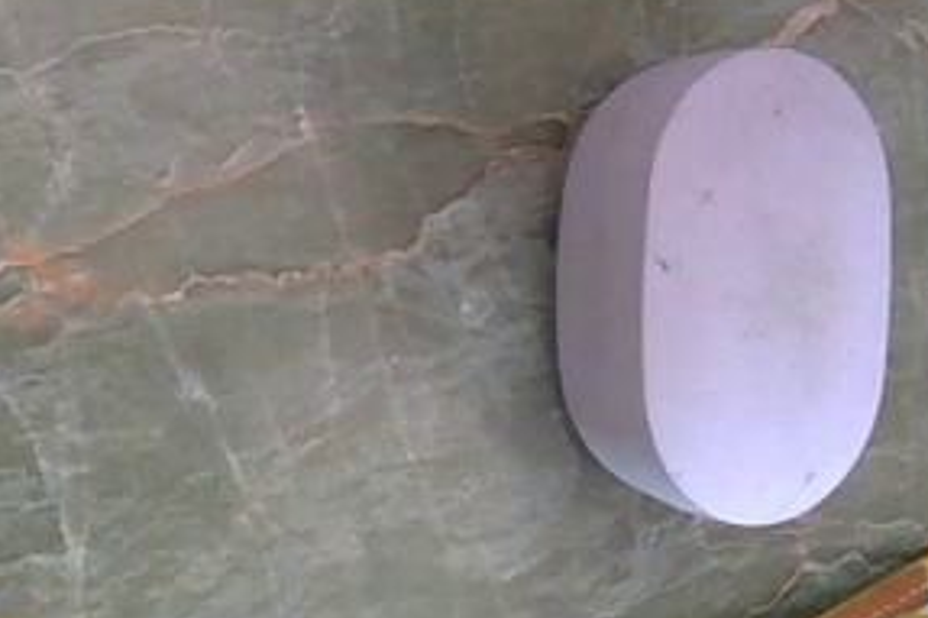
How wide is the lavender oval block at (729,179) where the fingers would close on it? In centimeters, please. Number only.

4.3

Compute the depth of the lavender oval block at (729,179) in camera coordinates. In centimeters, please. Number only.

15.1

